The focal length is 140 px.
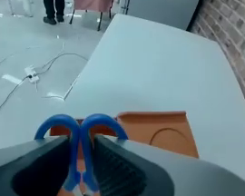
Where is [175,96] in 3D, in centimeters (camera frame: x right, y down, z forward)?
(16.0, -0.1, 42.6)

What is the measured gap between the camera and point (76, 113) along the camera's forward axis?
12.39 inches

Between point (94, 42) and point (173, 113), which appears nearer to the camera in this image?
point (173, 113)

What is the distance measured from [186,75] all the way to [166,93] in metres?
0.14

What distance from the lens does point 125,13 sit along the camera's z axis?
948mm

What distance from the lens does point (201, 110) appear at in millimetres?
421

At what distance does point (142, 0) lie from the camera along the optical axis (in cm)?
85.9

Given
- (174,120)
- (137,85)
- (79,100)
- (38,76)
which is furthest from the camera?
(38,76)

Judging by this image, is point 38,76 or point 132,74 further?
point 38,76

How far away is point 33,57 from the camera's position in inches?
49.95

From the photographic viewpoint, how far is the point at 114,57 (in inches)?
18.07

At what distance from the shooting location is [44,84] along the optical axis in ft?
3.76

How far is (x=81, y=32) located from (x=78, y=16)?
21.16 inches

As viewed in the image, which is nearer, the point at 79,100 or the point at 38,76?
the point at 79,100

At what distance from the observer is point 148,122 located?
267 millimetres

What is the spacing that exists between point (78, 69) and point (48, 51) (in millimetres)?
471

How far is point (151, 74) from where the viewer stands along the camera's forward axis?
17.92 inches

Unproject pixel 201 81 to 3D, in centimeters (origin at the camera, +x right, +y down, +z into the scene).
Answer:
(29.5, -5.1, 50.1)

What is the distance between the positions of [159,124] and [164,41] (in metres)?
0.47

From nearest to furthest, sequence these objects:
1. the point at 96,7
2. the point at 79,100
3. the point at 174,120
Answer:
the point at 174,120 → the point at 79,100 → the point at 96,7

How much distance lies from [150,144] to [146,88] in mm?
199

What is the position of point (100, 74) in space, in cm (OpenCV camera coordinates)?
(-6.4, -7.1, 40.1)

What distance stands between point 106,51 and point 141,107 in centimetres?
23.6
